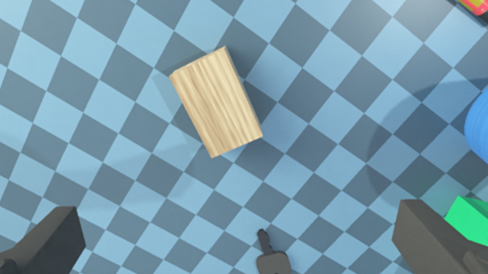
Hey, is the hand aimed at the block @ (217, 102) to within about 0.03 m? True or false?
True
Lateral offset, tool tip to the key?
0.031 m to the right
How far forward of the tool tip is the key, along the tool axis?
0.131 m
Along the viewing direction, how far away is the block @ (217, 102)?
0.206 m
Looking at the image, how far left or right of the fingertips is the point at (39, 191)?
0.148 m to the left
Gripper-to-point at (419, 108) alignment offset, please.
0.123 m to the right; 0.001 m up
